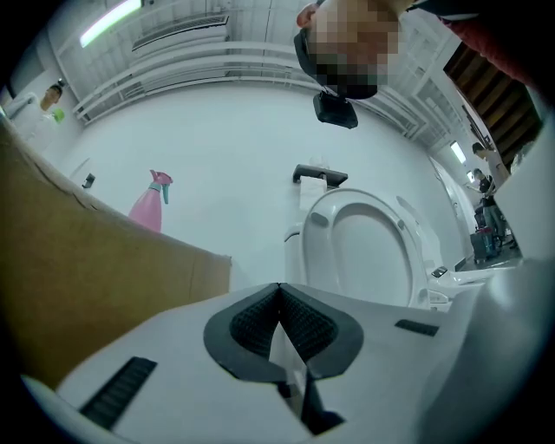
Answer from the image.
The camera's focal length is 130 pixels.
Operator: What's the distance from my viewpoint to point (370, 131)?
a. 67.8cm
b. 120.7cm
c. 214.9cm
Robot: b
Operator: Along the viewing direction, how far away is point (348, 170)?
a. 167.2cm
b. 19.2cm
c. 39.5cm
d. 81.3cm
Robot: d
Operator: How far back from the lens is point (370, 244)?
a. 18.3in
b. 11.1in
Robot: b
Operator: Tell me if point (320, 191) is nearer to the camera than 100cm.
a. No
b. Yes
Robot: b
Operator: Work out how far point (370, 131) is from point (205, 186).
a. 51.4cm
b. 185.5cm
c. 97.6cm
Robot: b
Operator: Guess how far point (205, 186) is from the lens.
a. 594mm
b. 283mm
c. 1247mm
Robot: a
